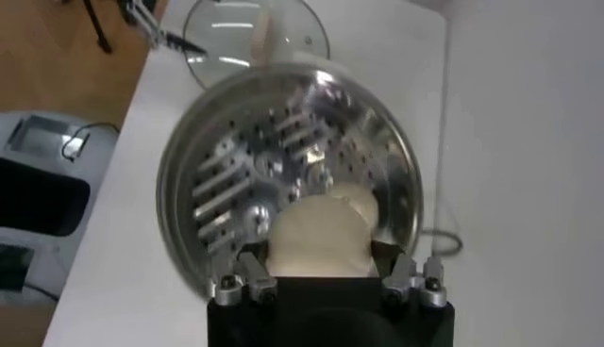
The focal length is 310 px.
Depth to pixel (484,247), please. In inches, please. 18.9 in
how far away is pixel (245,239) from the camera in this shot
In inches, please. 15.0 in
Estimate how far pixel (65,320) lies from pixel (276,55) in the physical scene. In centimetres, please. 55.6 cm
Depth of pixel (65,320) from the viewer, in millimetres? 444 mm
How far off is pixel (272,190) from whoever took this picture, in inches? 15.8 in
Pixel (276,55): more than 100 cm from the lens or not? No
